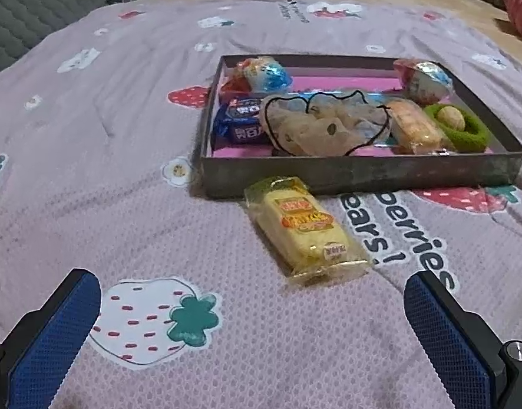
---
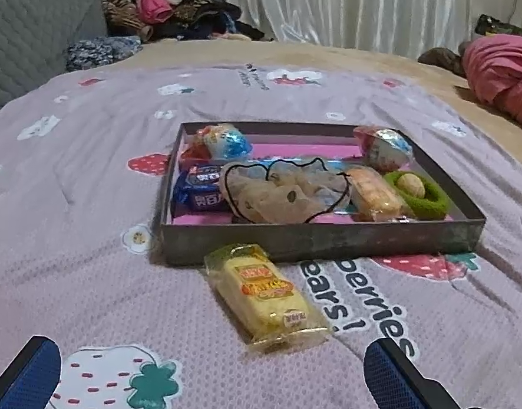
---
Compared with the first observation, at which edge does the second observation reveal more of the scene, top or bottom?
Top.
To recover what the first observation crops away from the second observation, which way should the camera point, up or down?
Up.
